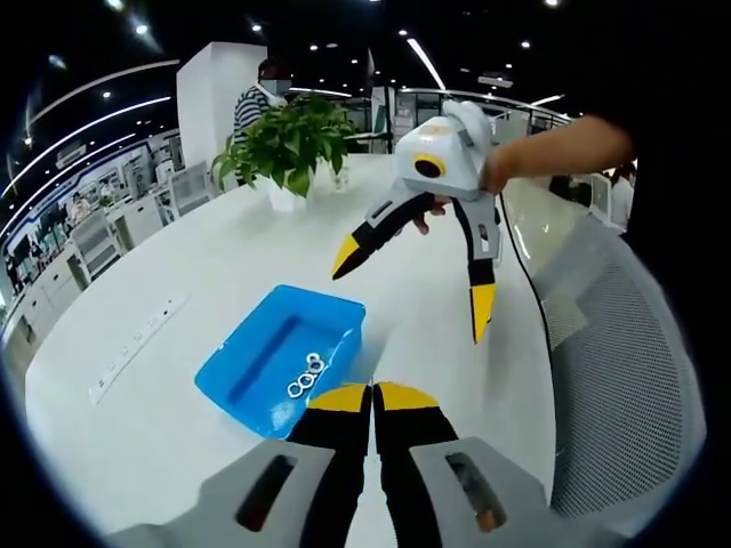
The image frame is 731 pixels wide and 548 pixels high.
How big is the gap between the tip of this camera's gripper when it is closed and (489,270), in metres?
0.148

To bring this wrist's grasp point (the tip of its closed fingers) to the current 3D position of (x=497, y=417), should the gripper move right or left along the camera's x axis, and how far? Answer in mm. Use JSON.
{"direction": "right", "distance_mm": 125}

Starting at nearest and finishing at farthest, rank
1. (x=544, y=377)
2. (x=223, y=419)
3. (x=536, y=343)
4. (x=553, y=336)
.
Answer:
(x=223, y=419) → (x=544, y=377) → (x=536, y=343) → (x=553, y=336)

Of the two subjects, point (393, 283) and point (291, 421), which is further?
point (393, 283)

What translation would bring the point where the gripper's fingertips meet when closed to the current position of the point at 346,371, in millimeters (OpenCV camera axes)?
(-30, 46, 131)

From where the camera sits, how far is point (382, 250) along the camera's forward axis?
0.464m

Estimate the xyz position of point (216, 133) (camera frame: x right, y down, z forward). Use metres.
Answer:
(-1.861, -1.715, 2.088)

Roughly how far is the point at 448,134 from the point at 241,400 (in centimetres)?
32.0

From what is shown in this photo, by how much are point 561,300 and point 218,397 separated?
488 mm

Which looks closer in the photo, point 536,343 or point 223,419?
point 223,419

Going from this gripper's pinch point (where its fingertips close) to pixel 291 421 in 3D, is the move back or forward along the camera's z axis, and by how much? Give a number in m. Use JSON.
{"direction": "forward", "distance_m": 0.081}

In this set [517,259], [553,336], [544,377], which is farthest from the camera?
[517,259]

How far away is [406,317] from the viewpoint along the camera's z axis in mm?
316

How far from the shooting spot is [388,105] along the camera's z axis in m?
1.559

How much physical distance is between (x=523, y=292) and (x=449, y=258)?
0.500 feet

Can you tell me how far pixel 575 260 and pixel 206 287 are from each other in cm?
65.3

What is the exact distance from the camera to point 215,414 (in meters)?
0.191

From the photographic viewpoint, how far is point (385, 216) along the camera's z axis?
0.236m

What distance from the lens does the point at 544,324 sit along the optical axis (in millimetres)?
285

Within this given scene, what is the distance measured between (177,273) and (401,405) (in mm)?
566

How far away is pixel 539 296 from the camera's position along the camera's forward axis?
355 millimetres

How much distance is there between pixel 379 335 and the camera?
0.964 feet

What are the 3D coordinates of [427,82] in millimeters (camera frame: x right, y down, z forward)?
(1371, -4661, 4351)

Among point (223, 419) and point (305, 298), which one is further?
point (305, 298)

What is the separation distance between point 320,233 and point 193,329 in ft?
1.111

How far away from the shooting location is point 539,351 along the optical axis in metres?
0.249

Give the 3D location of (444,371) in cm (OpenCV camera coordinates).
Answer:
(8.2, 10.7, 24.5)
